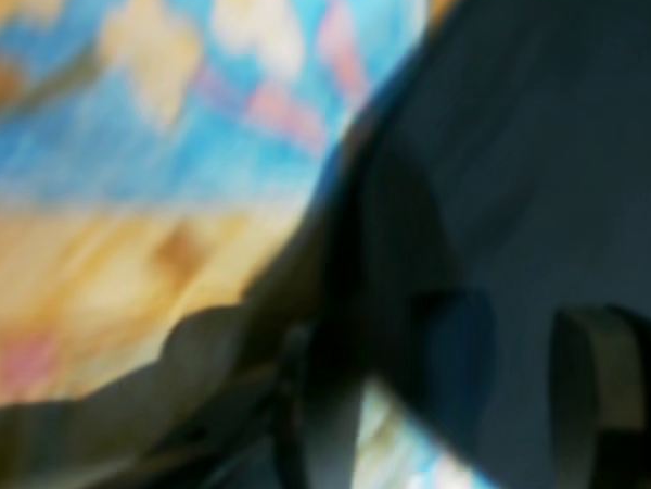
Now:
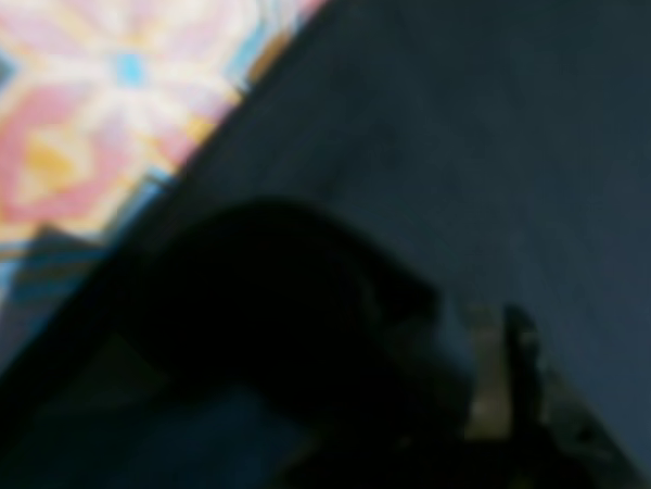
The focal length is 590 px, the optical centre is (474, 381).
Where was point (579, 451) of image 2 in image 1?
on the gripper
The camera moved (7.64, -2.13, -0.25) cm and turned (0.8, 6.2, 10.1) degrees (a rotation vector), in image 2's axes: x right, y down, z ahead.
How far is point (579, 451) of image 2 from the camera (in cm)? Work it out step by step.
Same point in image 1: it moves with the camera, so can't triangulate
Estimated depth ≈ 8.6 cm
